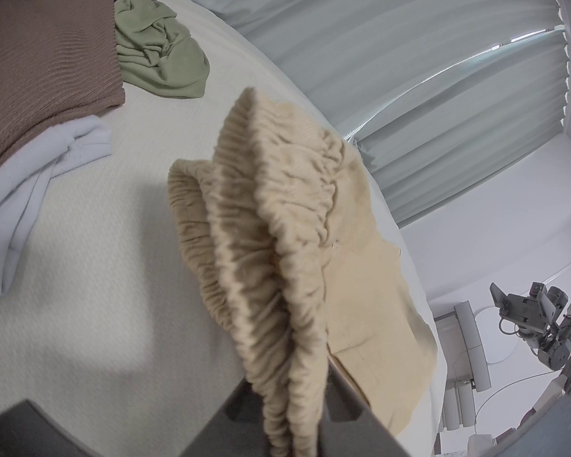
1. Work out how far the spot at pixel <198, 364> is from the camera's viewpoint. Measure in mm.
60mm
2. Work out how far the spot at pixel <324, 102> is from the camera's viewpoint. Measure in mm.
1043mm
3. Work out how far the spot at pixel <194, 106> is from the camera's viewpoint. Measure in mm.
138mm
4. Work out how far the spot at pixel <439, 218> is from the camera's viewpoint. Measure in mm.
1732mm
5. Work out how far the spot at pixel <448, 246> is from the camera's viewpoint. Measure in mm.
1622mm
